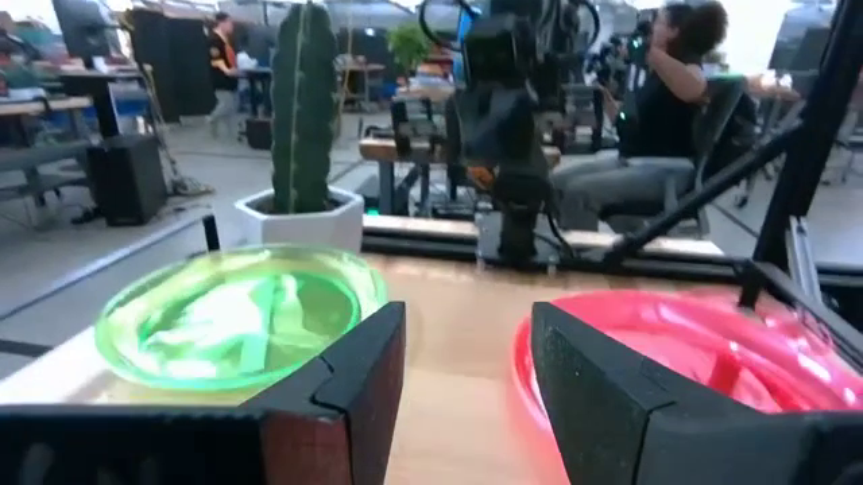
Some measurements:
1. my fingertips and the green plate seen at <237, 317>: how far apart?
21.6 centimetres
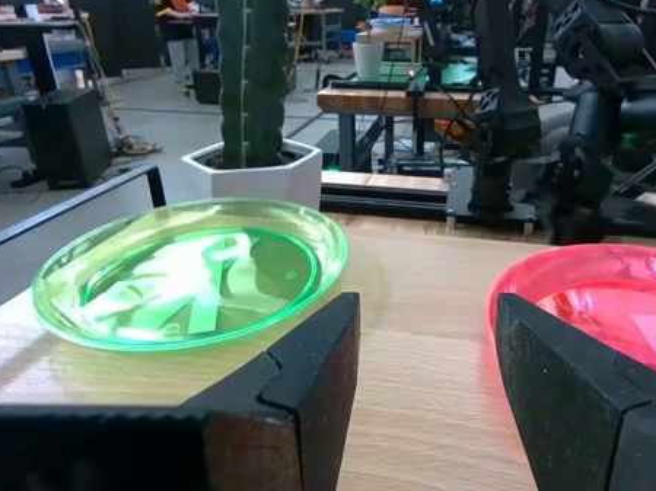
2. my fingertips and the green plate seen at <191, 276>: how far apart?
20.8 centimetres
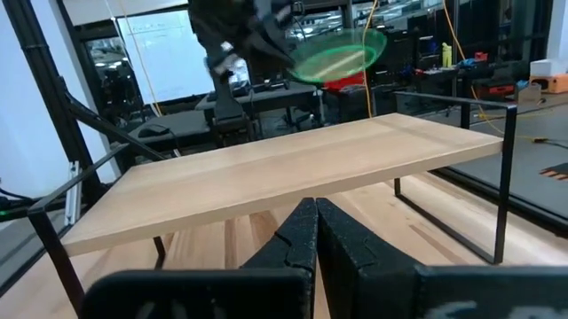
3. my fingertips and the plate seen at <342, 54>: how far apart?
34.6 centimetres
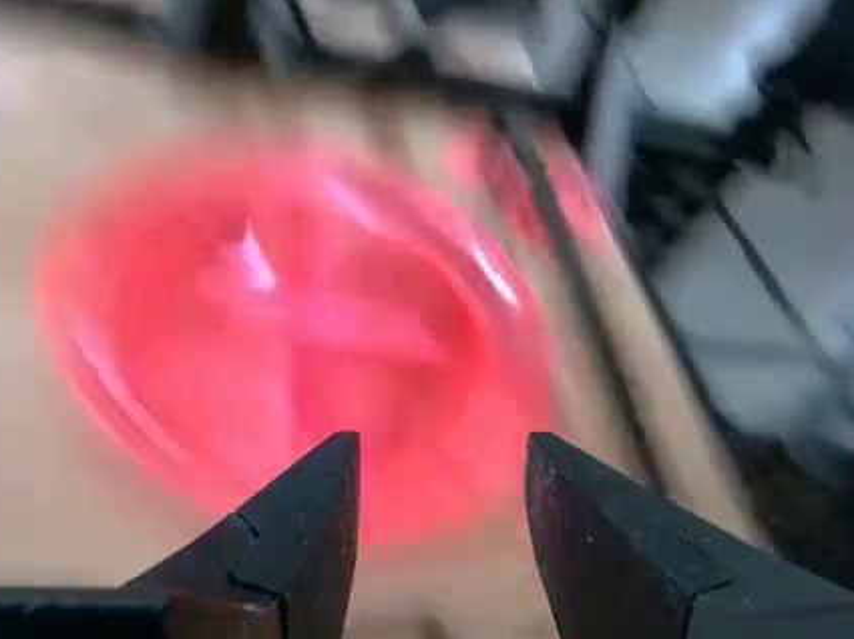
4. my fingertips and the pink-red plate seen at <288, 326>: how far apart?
12.7 centimetres
